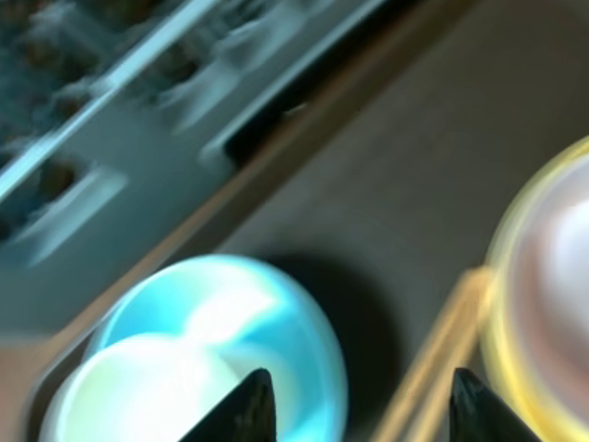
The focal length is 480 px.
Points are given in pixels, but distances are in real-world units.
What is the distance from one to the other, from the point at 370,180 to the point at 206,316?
0.111m

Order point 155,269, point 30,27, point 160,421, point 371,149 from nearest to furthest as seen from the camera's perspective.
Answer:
point 160,421
point 371,149
point 155,269
point 30,27

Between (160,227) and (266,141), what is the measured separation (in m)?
0.074

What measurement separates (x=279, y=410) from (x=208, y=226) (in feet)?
0.348

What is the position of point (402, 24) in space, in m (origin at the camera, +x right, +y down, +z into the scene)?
(0.059, -0.107, 0.258)

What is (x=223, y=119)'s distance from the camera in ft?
0.785

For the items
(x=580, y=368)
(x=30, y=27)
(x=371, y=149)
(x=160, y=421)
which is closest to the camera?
(x=160, y=421)

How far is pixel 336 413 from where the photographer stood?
23.2 centimetres

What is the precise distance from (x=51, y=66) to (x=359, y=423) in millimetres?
286

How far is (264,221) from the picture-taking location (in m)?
0.269

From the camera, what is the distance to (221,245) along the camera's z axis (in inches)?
10.81

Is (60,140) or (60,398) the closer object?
(60,140)

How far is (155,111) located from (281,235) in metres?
0.090

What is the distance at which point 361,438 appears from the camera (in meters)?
0.232

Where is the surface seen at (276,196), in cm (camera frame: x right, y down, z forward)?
(-0.9, -1.3, 26.9)

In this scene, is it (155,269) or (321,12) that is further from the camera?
(155,269)

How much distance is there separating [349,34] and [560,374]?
0.196 meters

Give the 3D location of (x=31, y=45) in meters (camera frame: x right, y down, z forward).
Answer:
(-0.166, -0.112, 0.333)

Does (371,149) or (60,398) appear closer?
(371,149)

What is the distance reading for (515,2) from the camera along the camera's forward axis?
24.6 cm

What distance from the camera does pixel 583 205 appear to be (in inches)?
8.21

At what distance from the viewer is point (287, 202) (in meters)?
0.267

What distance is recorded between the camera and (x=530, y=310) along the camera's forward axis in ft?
0.714
